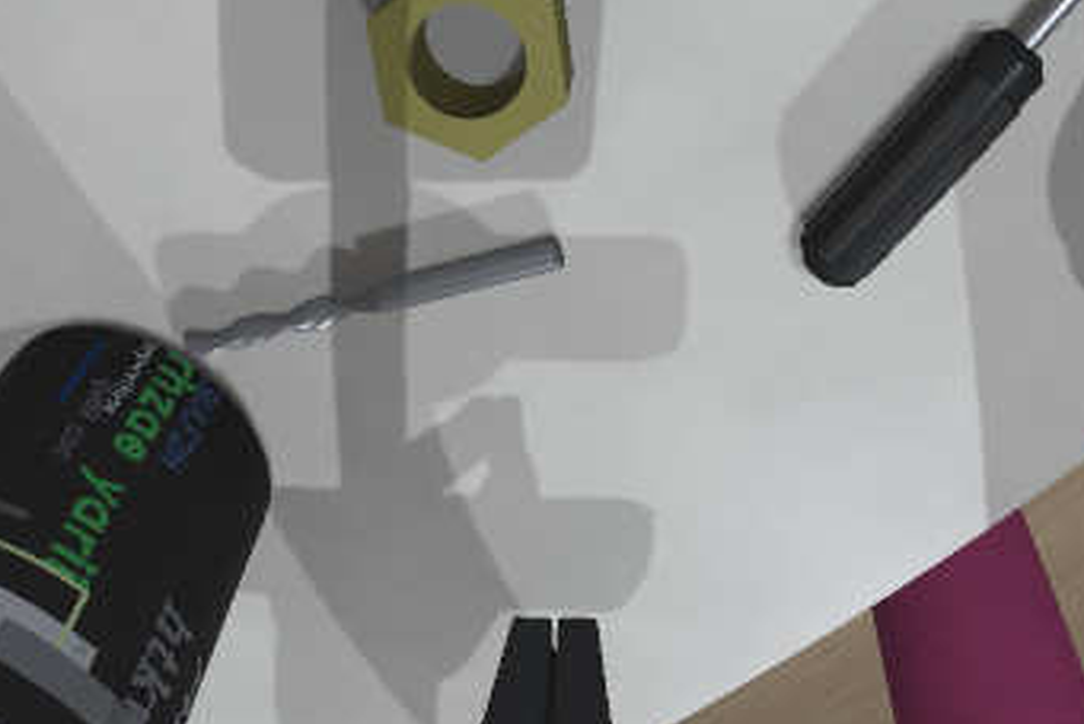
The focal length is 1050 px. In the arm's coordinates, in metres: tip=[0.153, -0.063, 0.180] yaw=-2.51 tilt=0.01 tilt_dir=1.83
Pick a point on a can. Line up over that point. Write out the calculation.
Can: at (39, 620)
Going straight down, the gripper lands at: (590, 265)
Gap right in the image ≈ -0.090 m
Gap up in the image ≈ -0.023 m
Image right, in the arm's axes = (cos(yaw), sin(yaw)) = (cos(-2.51), sin(-2.51)) = (-0.807, -0.590)
Image up, in the arm's axes = (-sin(yaw), cos(yaw)) = (0.590, -0.807)
Move = gap right * image right + gap up * image up = -0.090 * (-0.807, -0.590) + (-0.023) * (0.590, -0.807) = (0.059, 0.072) m
New position = tip + move = (0.153, -0.063) + (0.059, 0.072) = (0.212, 0.009) m
Length of the move = sqrt(0.059^2 + 0.072^2) = 0.093 m
Lined up before moving (within 0.02 m)? 0.093 >= 0.02, so no
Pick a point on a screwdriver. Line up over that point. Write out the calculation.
Screwdriver: at (961, 113)
Going straight down, the gripper lands at: (590, 265)
Gap right in the image ≈ 0.068 m
Gap up in the image ≈ 0.040 m
Image right, in the arm's axes = (cos(yaw), sin(yaw)) = (cos(-2.51), sin(-2.51)) = (-0.807, -0.590)
Image up, in the arm's axes = (-sin(yaw), cos(yaw)) = (0.590, -0.807)
Move = gap right * image right + gap up * image up = 0.068 * (-0.807, -0.590) + 0.040 * (0.590, -0.807) = (-0.031, -0.072) m
New position = tip + move = (0.153, -0.063) + (-0.031, -0.072) = (0.122, -0.135) m
Length of the move = sqrt((-0.031)^2 + (-0.072)^2) = 0.078 m
Lined up before moving (within 0.02 m)? 0.078 >= 0.02, so no
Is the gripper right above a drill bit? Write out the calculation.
Drill bit: at (390, 295)
Going straight down, the gripper lands at: (590, 265)
Gap right in the image ≈ -0.040 m
Gap up in the image ≈ -0.003 m
Image right, in the arm's axes = (cos(yaw), sin(yaw)) = (cos(-2.51), sin(-2.51)) = (-0.807, -0.590)
Image up, in the arm's axes = (-sin(yaw), cos(yaw)) = (0.590, -0.807)
Move = gap right * image right + gap up * image up = -0.040 * (-0.807, -0.590) + (-0.003) * (0.590, -0.807) = (0.031, 0.026) m
New position = tip + move = (0.153, -0.063) + (0.031, 0.026) = (0.184, -0.037) m
Length of the move = sqrt(0.031^2 + 0.026^2) = 0.040 m
Lined up (within 0.02 m)? 0.040 >= 0.02, so no
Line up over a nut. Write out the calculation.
Nut: at (447, 97)
Going straight down, the gripper lands at: (590, 265)
Gap right in the image ≈ -0.024 m
Gap up in the image ≈ 0.040 m
Image right, in the arm's axes = (cos(yaw), sin(yaw)) = (cos(-2.51), sin(-2.51)) = (-0.807, -0.590)
Image up, in the arm's axes = (-sin(yaw), cos(yaw)) = (0.590, -0.807)
Move = gap right * image right + gap up * image up = -0.024 * (-0.807, -0.590) + 0.040 * (0.590, -0.807) = (0.043, -0.018) m
New position = tip + move = (0.153, -0.063) + (0.043, -0.018) = (0.196, -0.081) m
Length of the move = sqrt(0.043^2 + (-0.018)^2) = 0.047 m
Lined up before moving (within 0.02 m)? 0.047 >= 0.02, so no
